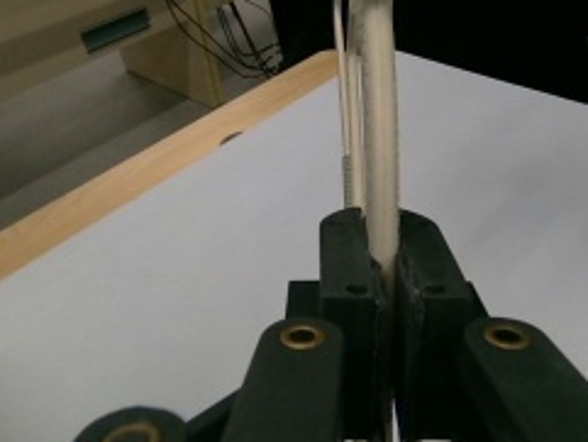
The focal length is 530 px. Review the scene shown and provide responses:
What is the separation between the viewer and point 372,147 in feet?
0.30

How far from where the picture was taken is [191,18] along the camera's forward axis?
1642 millimetres

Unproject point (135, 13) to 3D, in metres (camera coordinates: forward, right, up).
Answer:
(1.529, -0.452, 0.595)

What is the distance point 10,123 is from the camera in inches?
75.55

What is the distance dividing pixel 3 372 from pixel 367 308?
0.38 meters

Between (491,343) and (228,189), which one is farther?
(228,189)

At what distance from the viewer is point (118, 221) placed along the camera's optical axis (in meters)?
0.49

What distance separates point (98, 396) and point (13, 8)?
1.28 m

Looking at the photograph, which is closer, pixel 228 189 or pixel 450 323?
pixel 450 323

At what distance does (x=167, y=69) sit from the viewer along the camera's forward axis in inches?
76.19

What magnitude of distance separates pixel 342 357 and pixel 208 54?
178.3 cm

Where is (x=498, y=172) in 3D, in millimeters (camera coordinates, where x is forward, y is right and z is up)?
(484, 192, 46)

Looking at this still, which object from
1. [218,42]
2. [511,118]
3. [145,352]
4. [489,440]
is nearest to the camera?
[489,440]

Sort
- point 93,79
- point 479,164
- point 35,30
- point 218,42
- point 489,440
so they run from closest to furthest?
point 489,440 → point 479,164 → point 35,30 → point 218,42 → point 93,79

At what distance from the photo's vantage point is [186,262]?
439 mm

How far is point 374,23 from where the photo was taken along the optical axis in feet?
0.29

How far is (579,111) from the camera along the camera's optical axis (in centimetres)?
54.5

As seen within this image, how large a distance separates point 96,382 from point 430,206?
297 mm

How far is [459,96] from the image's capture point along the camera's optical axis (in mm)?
592

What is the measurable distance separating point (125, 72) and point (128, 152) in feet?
2.02

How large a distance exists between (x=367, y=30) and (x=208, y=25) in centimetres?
173.8

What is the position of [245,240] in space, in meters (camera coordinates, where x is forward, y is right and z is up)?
(0.452, -0.041, -0.017)

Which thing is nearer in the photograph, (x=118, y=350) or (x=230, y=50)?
(x=118, y=350)
